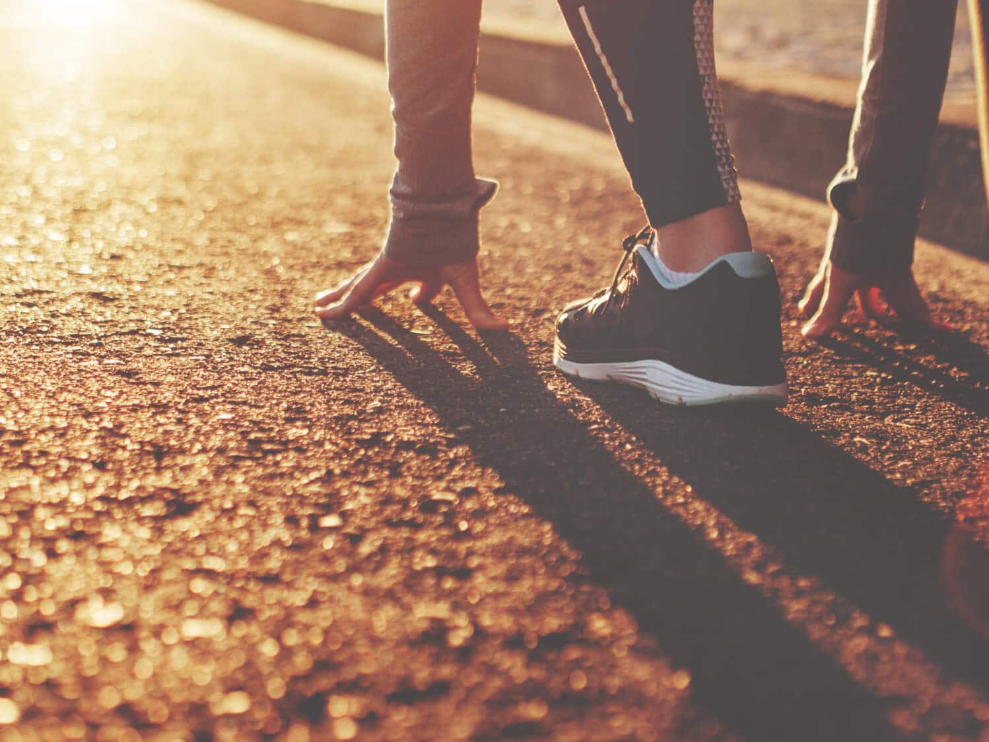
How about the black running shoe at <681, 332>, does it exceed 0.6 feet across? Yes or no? No
